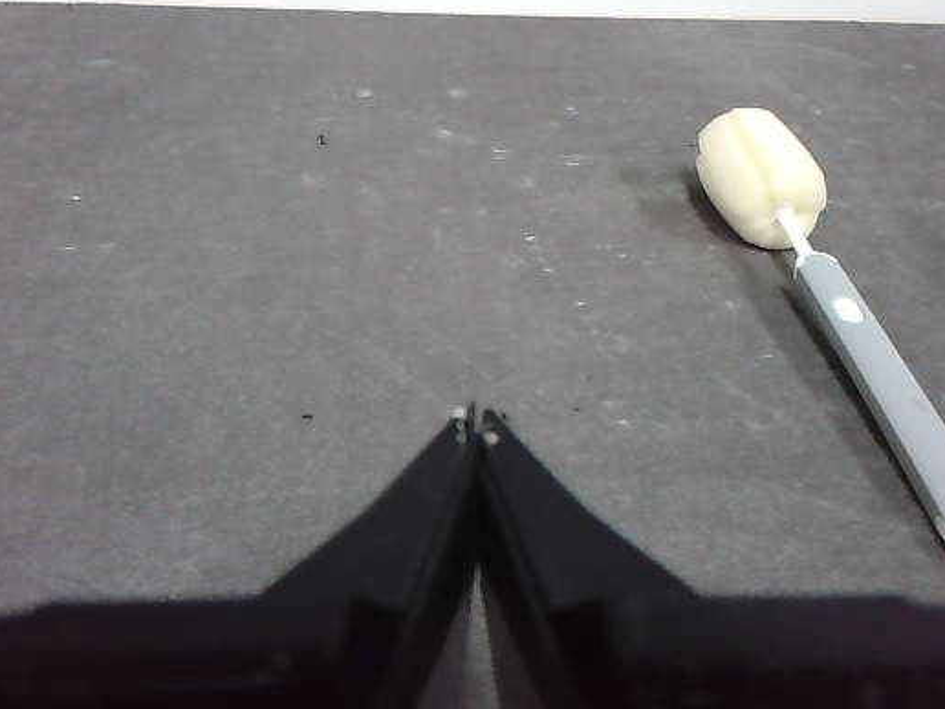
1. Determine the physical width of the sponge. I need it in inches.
2.0 in
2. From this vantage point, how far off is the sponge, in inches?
15.9 in
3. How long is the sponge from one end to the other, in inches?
3.0 in
